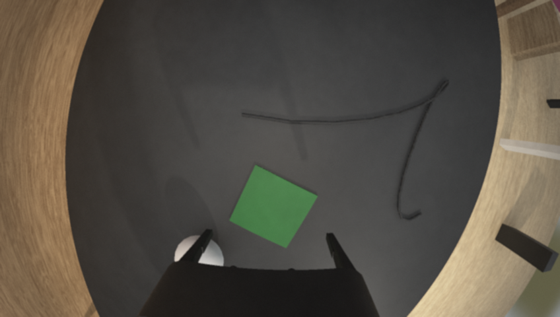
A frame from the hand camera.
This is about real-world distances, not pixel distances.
Question: Judging from the image, how far is pixel <349, 154> from pixel <250, 159>? Roughly is fine. Write numbers in words.
Answer: ten centimetres

Question: Judging from the image, how far is the tile at <272, 207> from pixel <499, 212>? Roughly is fine. Write numbers in words.
Answer: one hundred ninety-two centimetres

Question: Judging from the image, how far is pixel <448, 243> from pixel <387, 121>? Roughly is fine. Write numbers in words.
Answer: twenty-one centimetres

